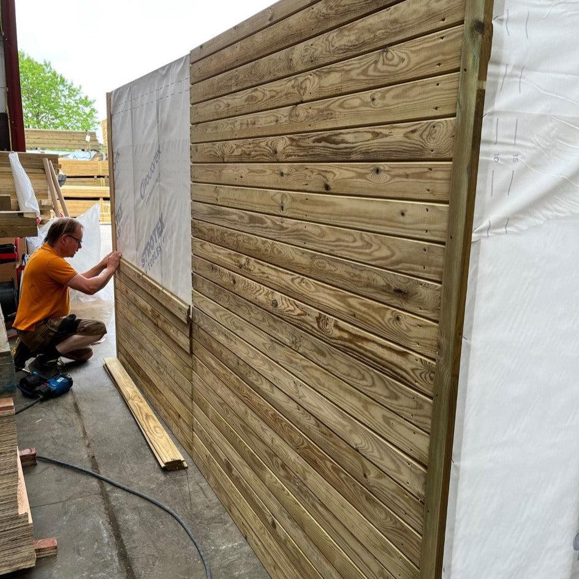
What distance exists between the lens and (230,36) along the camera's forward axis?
9.78ft

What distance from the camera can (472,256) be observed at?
1.60 m

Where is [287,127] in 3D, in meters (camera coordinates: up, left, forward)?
(0.73, 0.01, 2.46)

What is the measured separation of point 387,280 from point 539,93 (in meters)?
0.73

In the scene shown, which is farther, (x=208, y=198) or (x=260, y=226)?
(x=208, y=198)

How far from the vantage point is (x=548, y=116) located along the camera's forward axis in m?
1.65

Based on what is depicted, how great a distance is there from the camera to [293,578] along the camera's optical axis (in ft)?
8.93

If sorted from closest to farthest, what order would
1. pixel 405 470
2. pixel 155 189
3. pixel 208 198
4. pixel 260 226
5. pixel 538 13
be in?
1. pixel 538 13
2. pixel 405 470
3. pixel 260 226
4. pixel 208 198
5. pixel 155 189

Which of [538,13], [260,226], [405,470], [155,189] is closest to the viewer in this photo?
[538,13]

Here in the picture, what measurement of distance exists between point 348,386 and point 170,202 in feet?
8.38

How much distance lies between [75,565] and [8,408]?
94 cm

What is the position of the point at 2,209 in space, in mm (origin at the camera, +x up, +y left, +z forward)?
(532, 1917, 3670)

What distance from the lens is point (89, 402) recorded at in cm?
519

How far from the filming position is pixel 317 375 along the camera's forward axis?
2371 mm

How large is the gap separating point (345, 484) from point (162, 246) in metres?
2.79

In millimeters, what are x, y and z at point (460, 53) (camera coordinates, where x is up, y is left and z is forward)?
(660, -478, 1535)

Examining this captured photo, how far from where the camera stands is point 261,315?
2820 mm

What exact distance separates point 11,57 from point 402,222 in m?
8.56

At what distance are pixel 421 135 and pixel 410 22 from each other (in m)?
0.36

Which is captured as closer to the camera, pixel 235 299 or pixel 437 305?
pixel 437 305

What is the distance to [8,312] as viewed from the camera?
25.1 feet

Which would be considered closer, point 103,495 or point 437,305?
point 437,305

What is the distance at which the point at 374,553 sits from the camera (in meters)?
2.09
